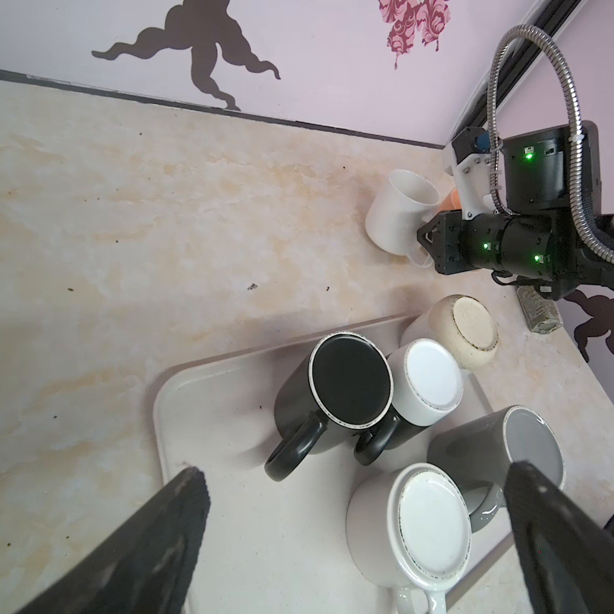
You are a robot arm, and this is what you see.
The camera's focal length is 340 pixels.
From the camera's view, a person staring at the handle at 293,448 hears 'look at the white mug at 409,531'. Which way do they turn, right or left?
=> Right.
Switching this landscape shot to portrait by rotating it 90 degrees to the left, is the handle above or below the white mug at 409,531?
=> Below.
